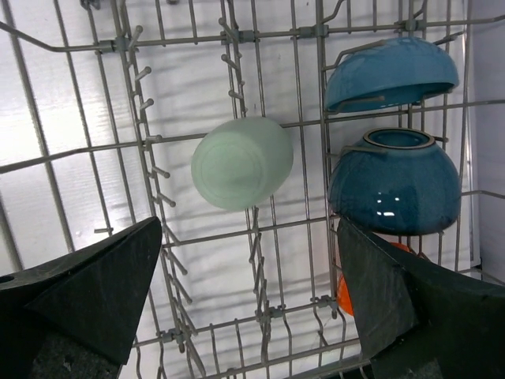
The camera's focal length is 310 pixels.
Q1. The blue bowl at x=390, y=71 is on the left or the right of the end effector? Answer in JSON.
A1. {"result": "right"}

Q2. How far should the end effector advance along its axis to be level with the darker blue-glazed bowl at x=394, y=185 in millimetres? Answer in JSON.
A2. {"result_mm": 86}

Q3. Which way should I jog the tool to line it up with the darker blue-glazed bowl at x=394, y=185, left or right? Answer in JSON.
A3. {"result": "right"}

